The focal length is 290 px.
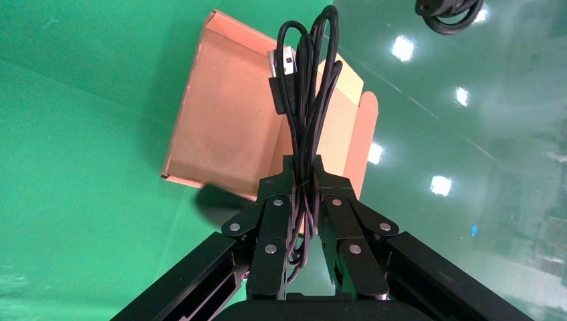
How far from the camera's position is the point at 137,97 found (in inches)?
13.93

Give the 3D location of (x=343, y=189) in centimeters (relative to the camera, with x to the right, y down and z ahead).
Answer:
(2.4, 1.1, 12.3)

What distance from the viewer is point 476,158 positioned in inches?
29.18

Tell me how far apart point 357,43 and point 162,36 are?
13.04 inches

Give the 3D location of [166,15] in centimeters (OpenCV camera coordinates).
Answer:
(-15.0, -18.9, 36.7)

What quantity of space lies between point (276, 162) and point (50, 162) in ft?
0.890

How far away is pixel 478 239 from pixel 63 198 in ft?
2.917

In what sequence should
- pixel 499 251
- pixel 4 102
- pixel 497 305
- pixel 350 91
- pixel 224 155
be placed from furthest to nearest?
pixel 499 251 > pixel 350 91 > pixel 224 155 > pixel 4 102 > pixel 497 305

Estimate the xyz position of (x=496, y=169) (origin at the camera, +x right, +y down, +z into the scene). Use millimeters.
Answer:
(581, 16, 796)

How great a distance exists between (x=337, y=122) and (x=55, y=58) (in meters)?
0.396

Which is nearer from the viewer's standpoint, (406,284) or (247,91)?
(406,284)

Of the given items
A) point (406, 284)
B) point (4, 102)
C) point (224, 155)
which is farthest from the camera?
point (224, 155)

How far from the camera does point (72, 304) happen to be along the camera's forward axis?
0.327m

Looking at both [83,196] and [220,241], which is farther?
[83,196]

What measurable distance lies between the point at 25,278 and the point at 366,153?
0.507 metres

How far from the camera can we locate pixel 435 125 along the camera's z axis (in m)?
0.649

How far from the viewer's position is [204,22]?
0.379m

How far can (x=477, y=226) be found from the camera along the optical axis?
75.7 cm

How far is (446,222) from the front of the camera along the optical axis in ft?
2.253

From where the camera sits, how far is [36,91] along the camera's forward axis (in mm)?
305

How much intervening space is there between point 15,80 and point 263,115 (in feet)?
0.919

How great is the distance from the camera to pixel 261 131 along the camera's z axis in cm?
43.4

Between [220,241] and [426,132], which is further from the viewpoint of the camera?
[426,132]
